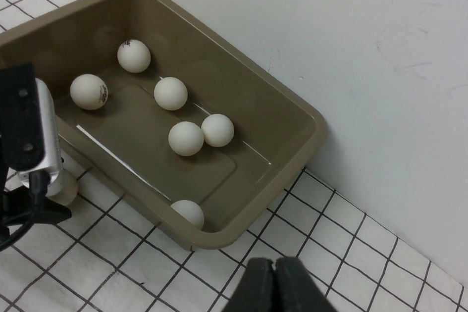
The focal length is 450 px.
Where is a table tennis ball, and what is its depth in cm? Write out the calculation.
Pixel: (88, 88)
Endpoints: (70, 91), (107, 91)
Size in pixels = 107 - 70 = 37 px
Real size ~ 4.0 cm
Depth = focal length * real size / size in pixels = 450 * 4.0 / 37 = 48.6 cm
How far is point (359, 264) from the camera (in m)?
0.52
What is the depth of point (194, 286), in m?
0.45
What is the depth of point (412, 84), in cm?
43.5
